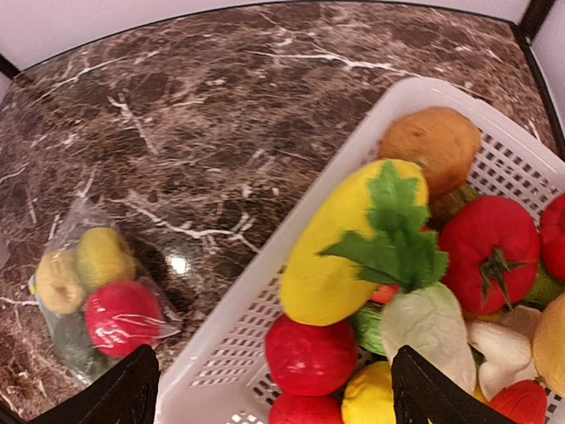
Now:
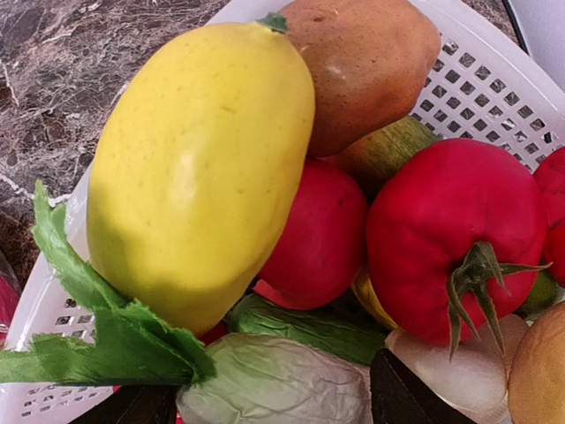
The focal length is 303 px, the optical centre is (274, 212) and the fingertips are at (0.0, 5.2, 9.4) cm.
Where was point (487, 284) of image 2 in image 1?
[502, 272]
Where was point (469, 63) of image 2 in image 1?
[499, 147]
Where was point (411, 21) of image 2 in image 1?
[465, 134]
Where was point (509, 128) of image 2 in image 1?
[527, 186]
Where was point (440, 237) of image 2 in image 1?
[477, 247]
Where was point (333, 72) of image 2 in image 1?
[425, 166]
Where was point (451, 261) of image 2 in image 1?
[482, 259]
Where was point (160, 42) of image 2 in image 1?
[284, 121]
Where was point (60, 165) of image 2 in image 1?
[204, 207]
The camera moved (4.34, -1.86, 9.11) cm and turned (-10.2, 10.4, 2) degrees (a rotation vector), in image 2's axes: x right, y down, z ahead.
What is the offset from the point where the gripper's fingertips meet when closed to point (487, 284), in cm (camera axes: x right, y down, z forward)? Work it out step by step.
Match in image 1: (502, 272)
Lens distortion: too large to triangulate
Estimated depth ~ 8.1 cm
Right of the camera ~ 7.1 cm
Down from the camera ~ 2.4 cm
From the fingertips = (right, down, depth) - fingertips = (7.1, 2.4, 8.1) - (0.0, 5.2, 9.4) = (7.1, -2.8, -1.3) cm
Between the fingers? no
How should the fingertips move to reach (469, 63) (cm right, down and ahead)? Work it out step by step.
Match in image 1: (499, 147)
Lens distortion: too large to triangulate
Estimated depth ~ 11.4 cm
Right of the camera ~ 9.5 cm
Down from the camera ~ -7.3 cm
From the fingertips = (right, down, depth) - fingertips = (9.5, -7.3, 11.4) - (0.0, 5.2, 9.4) = (9.5, -12.5, 2.0) cm
Between the fingers? no
